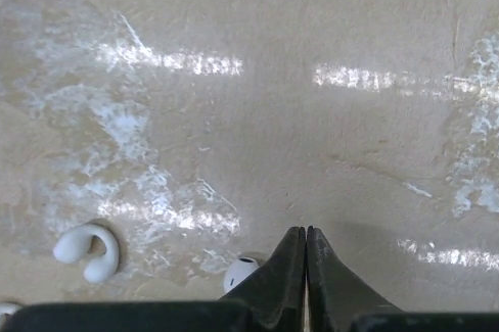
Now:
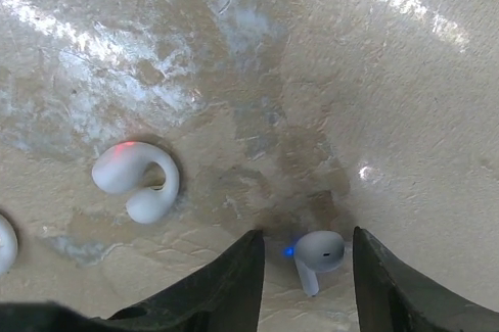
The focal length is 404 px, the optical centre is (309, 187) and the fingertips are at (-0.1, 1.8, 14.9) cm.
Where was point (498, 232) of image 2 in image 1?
[389, 214]
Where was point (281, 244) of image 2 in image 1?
[208, 279]
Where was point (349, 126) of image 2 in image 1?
[215, 166]
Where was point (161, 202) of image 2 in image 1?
[105, 263]
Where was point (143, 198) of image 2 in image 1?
[92, 263]
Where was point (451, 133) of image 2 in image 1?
[293, 144]
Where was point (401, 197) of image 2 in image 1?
[283, 209]
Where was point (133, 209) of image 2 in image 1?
[87, 273]
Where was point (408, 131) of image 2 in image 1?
[259, 154]
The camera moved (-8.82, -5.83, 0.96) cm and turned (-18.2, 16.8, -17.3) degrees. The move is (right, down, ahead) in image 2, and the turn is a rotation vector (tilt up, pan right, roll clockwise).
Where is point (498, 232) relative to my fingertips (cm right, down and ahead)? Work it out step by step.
Same point in image 1: (389, 214)
Lens distortion: small
With the camera's turn undone = (389, 214) rotated by (18.2, -16.8, 17.3) degrees = (279, 90)
Disparity in x = 279 - 498 = -219 px
Pixels from centre = 279 - 309 = -30 px
Depth = (focal length × move right - pixels from centre × move ahead) / disparity = (404 × (-8.82) - (-30) × 0.96) / (-219) = (-3563.28 - (-28.8)) / (-219) = -3534.48 / (-219) = 16.1 cm
Right of the camera = (x - centre x) × depth / focal length = (498 - 309) × 16.1 / 404 = 7.5 cm
Down from the camera = (y - centre y) × depth / focal length = (232 - 187) × 16.1 / 404 = 1.8 cm
From the fingertips = (right, down, depth) - fingertips = (7.5, 1.8, 16.1) - (-0.1, 1.8, 14.9) = (7.6, 0.0, 1.2) cm
Between the fingers? no
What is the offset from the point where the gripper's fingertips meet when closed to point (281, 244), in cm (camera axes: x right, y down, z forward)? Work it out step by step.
Same point in image 1: (208, 279)
Lens distortion: small
With the camera's turn undone = (208, 279) rotated by (18.2, -16.8, 17.3) degrees = (64, 96)
Disparity in x = 64 - 281 = -217 px
Pixels from centre = 64 - 309 = -245 px
Depth = (focal length × move right - pixels from centre × move ahead) / disparity = (404 × (-8.82) - (-245) × 0.96) / (-217) = (-3563.28 - (-235.2)) / (-217) = -3328.08 / (-217) = 15.3 cm
Right of the camera = (x - centre x) × depth / focal length = (281 - 309) × 15.3 / 404 = -1.1 cm
Down from the camera = (y - centre y) × depth / focal length = (244 - 187) × 15.3 / 404 = 2.2 cm
From the fingertips = (right, down, depth) - fingertips = (-1.1, 2.2, 15.3) - (-0.1, 1.8, 14.9) = (-1.0, 0.4, 0.4) cm
Between the fingers? yes
